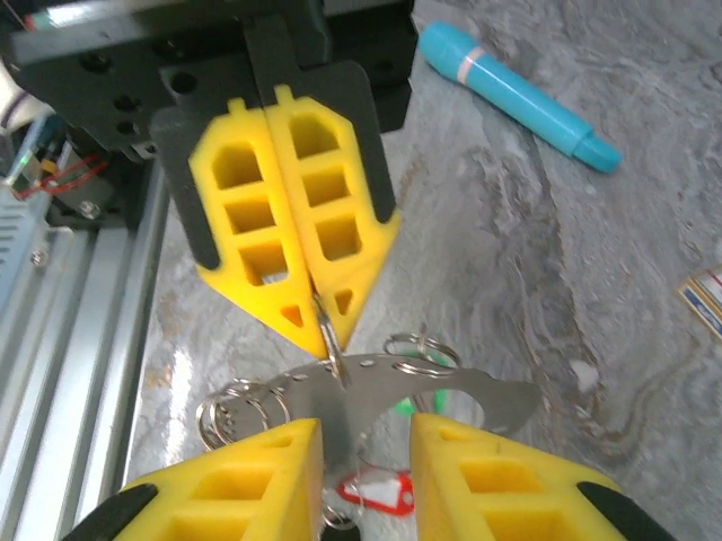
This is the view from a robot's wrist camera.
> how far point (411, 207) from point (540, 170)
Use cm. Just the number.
13.2
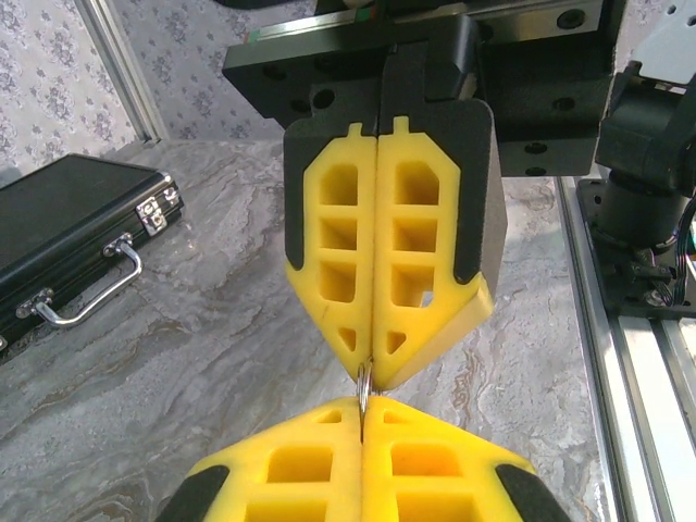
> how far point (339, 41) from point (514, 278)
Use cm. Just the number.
32.0
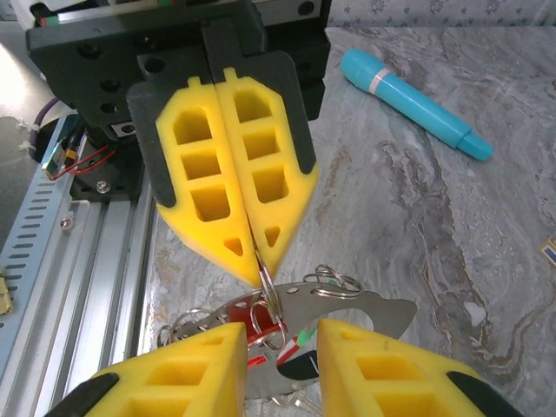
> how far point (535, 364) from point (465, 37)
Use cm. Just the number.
55.9
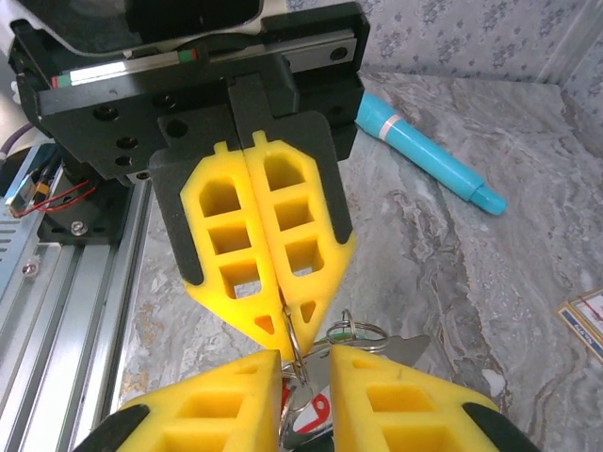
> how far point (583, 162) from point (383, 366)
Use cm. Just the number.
62.1
